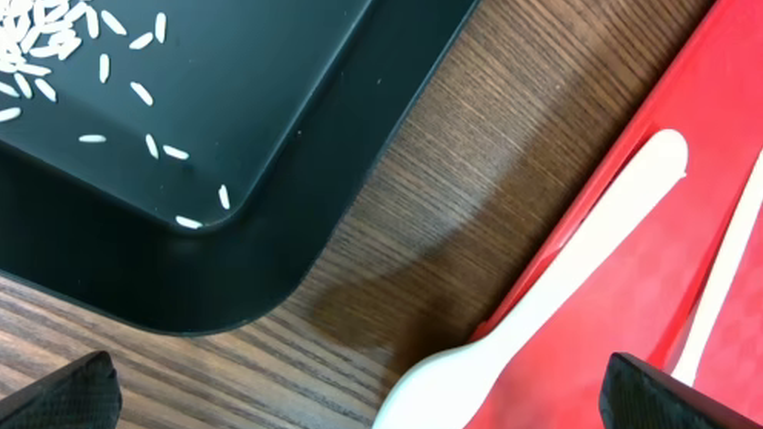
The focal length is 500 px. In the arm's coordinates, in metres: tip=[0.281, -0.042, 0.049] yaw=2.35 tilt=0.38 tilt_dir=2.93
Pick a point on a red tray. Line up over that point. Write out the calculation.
Red tray: pixel (757, 83)
Going straight down, the gripper lands at: (296, 262)
Gap right in the image: about 0.178 m
Gap up in the image: about 0.055 m
Image right, in the arm's axes = (cos(yaw), sin(yaw)) = (cos(2.35), sin(2.35)) = (-0.703, 0.711)
Image up, in the arm's axes = (-sin(yaw), cos(yaw)) = (-0.711, -0.703)
Move = gap right * image right + gap up * image up = 0.178 * (-0.703, 0.711) + 0.055 * (-0.711, -0.703) = (-0.164, 0.088) m
Target = tip + move = (0.281, -0.042) + (-0.164, 0.088) = (0.117, 0.046) m
Distance to move = sqrt((-0.164)^2 + 0.088^2) = 0.186 m
Already lined up (within 0.02 m)? 0.186 >= 0.02, so no
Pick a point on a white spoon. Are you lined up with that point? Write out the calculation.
White spoon: pixel (433, 402)
Going straight down, the gripper lands at: (296, 262)
Gap right in the image: about 0.034 m
Gap up in the image: about -0.038 m
Image right, in the arm's axes = (cos(yaw), sin(yaw)) = (cos(2.35), sin(2.35)) = (-0.703, 0.711)
Image up, in the arm's axes = (-sin(yaw), cos(yaw)) = (-0.711, -0.703)
Move = gap right * image right + gap up * image up = 0.034 * (-0.703, 0.711) + (-0.038) * (-0.711, -0.703) = (0.003, 0.051) m
Target = tip + move = (0.281, -0.042) + (0.003, 0.051) = (0.284, 0.009) m
Distance to move = sqrt(0.003^2 + 0.051^2) = 0.051 m
Lined up (within 0.02 m)? 0.051 >= 0.02, so no
